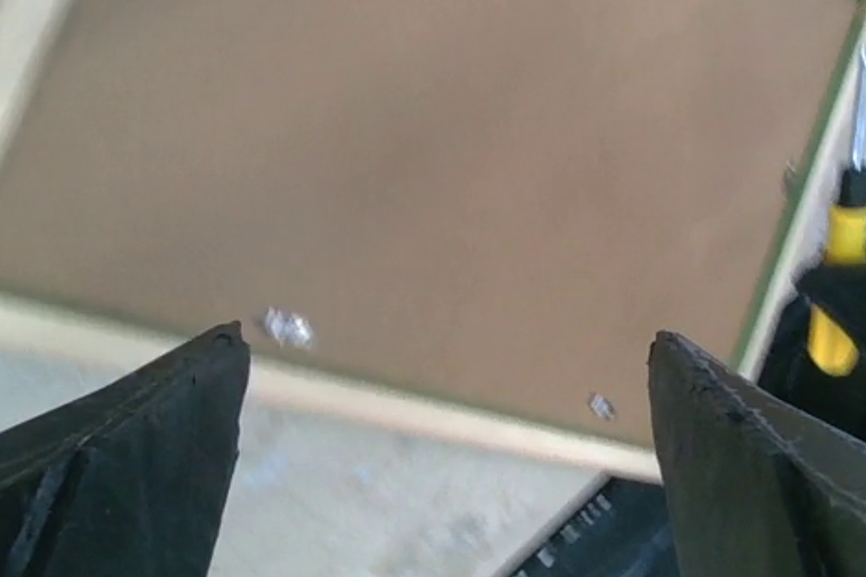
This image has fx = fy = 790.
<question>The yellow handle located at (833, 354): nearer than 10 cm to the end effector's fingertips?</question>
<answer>no</answer>
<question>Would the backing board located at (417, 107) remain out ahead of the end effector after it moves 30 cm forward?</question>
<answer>no</answer>
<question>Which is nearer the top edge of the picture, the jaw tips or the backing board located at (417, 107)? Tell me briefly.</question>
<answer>The backing board located at (417, 107) is closer to the top edge than the jaw tips.</answer>
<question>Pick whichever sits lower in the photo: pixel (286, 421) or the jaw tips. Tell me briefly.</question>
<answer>Pixel (286, 421) is lower in the photo.</answer>
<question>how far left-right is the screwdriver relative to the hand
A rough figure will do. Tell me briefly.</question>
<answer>From here, 16 cm right.</answer>
